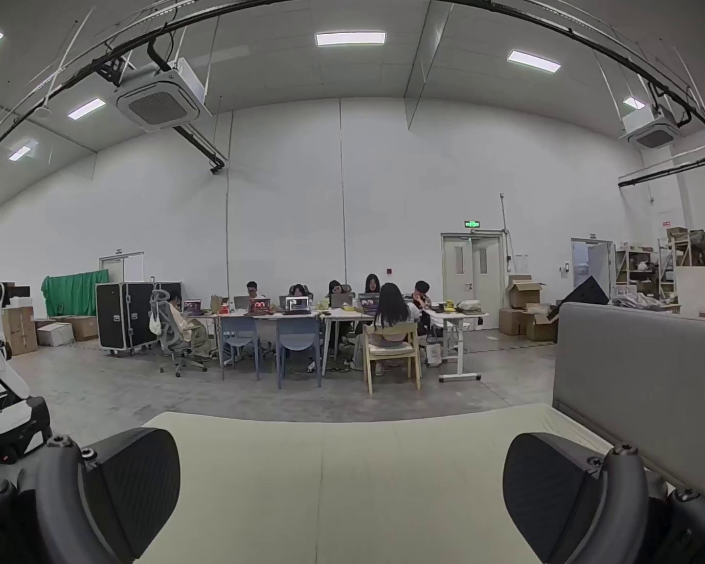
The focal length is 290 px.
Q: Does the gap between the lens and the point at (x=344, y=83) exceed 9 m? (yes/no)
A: no
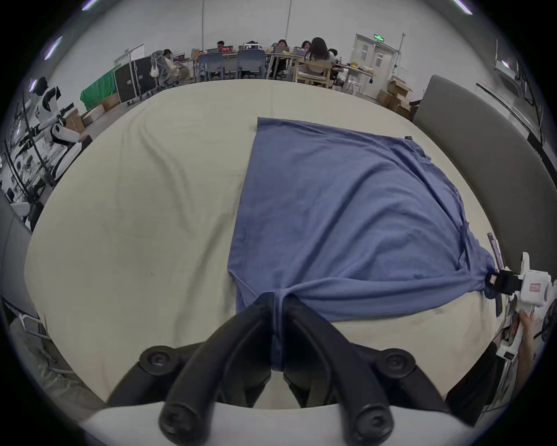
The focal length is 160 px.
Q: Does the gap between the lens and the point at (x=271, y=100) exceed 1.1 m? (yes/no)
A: no
